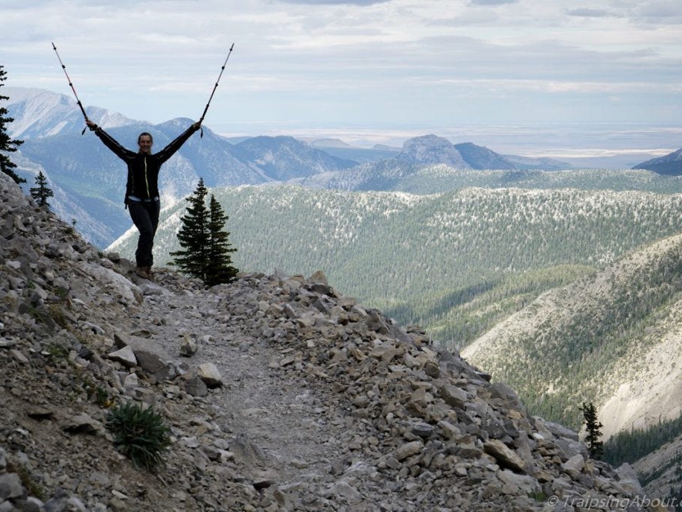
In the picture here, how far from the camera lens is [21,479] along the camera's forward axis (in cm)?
790

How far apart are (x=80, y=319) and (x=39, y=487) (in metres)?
7.11

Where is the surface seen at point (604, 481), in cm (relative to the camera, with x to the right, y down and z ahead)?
(522, 445, 1349)

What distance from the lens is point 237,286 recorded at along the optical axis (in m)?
23.2

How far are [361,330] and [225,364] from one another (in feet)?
11.7

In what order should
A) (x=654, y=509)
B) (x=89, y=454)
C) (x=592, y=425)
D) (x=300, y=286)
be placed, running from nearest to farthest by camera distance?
(x=89, y=454)
(x=654, y=509)
(x=300, y=286)
(x=592, y=425)

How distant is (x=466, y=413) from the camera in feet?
46.2

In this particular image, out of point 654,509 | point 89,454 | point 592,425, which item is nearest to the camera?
point 89,454

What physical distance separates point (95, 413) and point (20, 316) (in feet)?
7.94

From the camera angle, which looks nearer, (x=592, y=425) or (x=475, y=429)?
(x=475, y=429)

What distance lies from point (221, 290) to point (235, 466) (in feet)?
40.0

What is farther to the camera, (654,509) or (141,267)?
(141,267)

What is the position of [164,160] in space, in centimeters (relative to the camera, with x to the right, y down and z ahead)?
(-512, -276, 1970)

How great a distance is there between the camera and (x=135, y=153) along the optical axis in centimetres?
1989

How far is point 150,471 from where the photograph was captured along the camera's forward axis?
9998 mm

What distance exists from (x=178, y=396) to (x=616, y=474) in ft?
32.5

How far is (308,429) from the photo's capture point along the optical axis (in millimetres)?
13927

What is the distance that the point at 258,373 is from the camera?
1631cm

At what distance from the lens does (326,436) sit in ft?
45.0

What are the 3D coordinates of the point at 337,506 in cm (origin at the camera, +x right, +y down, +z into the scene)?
(-6, 408, 1109)

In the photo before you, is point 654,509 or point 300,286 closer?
point 654,509

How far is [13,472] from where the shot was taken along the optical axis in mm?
7858

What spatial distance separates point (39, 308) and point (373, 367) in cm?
726
